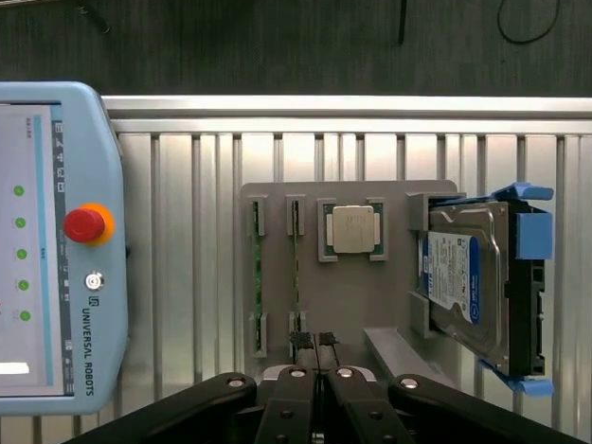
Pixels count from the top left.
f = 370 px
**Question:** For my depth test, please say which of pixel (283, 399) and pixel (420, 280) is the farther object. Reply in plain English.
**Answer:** I'd go with pixel (420, 280).

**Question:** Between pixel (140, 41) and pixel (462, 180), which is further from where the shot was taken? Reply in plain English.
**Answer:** Pixel (140, 41) is deeper.

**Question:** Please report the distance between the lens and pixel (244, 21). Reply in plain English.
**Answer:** Somewhere near 48.1 inches.

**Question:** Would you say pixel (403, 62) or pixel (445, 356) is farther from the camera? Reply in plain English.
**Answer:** Pixel (403, 62) is more distant.

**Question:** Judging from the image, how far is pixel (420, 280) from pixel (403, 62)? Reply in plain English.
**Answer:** About 42.7 inches, straight-line.

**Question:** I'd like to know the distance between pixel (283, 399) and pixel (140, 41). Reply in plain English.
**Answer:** Around 54.5 inches, point to point.

